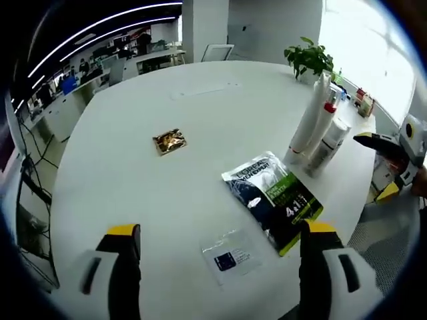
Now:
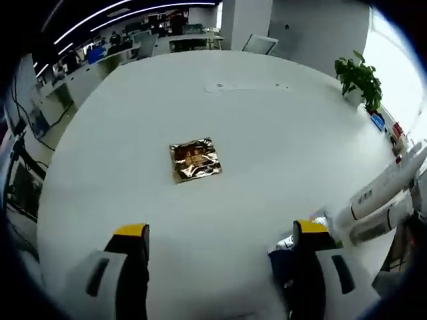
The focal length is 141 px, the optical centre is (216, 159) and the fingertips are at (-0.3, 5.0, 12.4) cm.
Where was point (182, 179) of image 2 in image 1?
[163, 152]
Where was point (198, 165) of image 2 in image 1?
[171, 143]
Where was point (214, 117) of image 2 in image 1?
[179, 115]
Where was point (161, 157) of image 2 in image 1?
[147, 145]
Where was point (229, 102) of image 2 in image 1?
[190, 104]
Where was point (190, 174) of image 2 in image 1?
[167, 149]
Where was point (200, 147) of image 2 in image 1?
[172, 134]
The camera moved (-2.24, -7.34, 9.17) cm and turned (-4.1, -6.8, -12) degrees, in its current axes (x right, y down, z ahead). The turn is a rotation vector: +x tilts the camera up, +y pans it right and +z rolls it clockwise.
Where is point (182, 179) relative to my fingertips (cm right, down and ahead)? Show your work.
Same point in image 1: (163, 152)
Lens distortion: small
With the camera's turn undone = (163, 152) rotated by (4.1, 6.8, 12) degrees = (184, 133)
Shift in y = 133 - 179 = -46 px
Pixels from centre = 133 - 159 = -26 px
Depth = (focal length · move down - pixels from centre · move ahead) / shift = (141 · (-7.34) - (-26) · 9.17) / (-46) = (-1034.94 - (-238.42)) / (-46) = -796.52 / (-46) = 17.3 cm
Right of the camera = (x - centre x) · depth / focal length = (182 - 216) · 17.3 / 141 = -4.2 cm
Down from the camera = (y - centre y) · depth / focal length = (179 - 159) · 17.3 / 141 = 2.5 cm
Offset = (right, down, depth) - fingertips = (-4.2, 2.5, 17.3) - (-0.3, 5.0, 12.4) = (-3.9, -2.5, 4.9) cm
Between the fingers? no
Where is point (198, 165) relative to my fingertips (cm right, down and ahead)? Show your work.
Same point in image 1: (171, 143)
Lens distortion: small
With the camera's turn undone = (171, 143) rotated by (4.1, 6.8, 12) degrees = (194, 126)
Shift in y = 126 - 165 = -39 px
Pixels from centre = 126 - 159 = -33 px
Depth = (focal length · move down - pixels from centre · move ahead) / shift = (141 · (-7.34) - (-33) · 9.17) / (-39) = (-1034.94 - (-302.61)) / (-39) = -732.33 / (-39) = 18.8 cm
Right of the camera = (x - centre x) · depth / focal length = (198 - 216) · 18.8 / 141 = -2.4 cm
Down from the camera = (y - centre y) · depth / focal length = (165 - 159) · 18.8 / 141 = 0.8 cm
Offset = (right, down, depth) - fingertips = (-2.4, 0.8, 18.8) - (-0.3, 5.0, 12.4) = (-2.1, -4.2, 6.4) cm
Between the fingers? no
